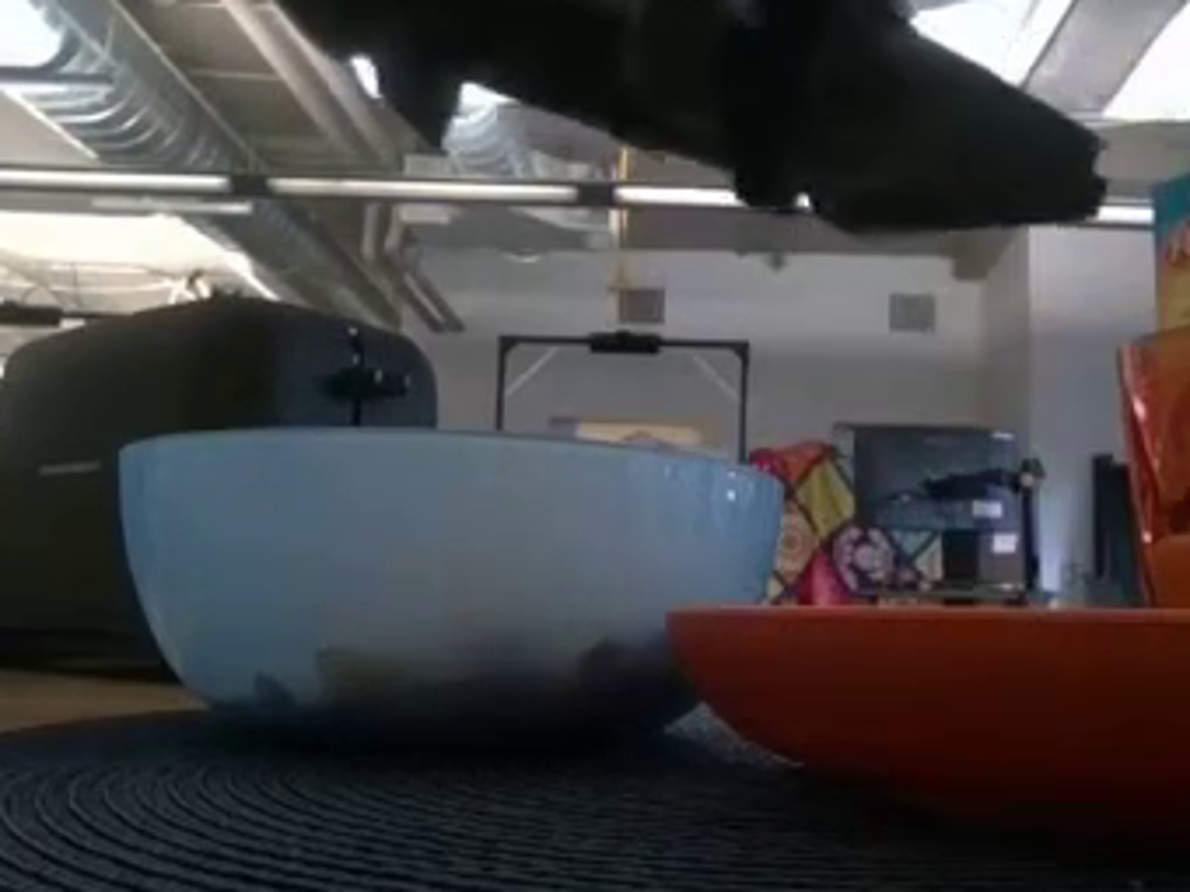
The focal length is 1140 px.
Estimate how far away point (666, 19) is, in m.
0.241
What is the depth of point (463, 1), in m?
0.332
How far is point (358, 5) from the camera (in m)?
0.362
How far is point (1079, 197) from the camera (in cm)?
32.2
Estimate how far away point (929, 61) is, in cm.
27.7
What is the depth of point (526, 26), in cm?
32.6
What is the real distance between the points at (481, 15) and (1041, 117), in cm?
16.4
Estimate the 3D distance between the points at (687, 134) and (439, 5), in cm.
13.6
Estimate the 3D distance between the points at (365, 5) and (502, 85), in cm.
5.8
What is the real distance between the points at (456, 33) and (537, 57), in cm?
2.9
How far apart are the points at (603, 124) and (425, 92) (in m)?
0.067
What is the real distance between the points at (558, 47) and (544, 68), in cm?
0.9
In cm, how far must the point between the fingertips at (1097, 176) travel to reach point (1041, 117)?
3.3
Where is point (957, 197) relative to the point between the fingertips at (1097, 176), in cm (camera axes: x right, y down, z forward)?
-2.9, -0.4, 3.7
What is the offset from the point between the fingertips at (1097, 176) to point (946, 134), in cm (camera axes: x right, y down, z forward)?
-4.4, -0.4, -2.1
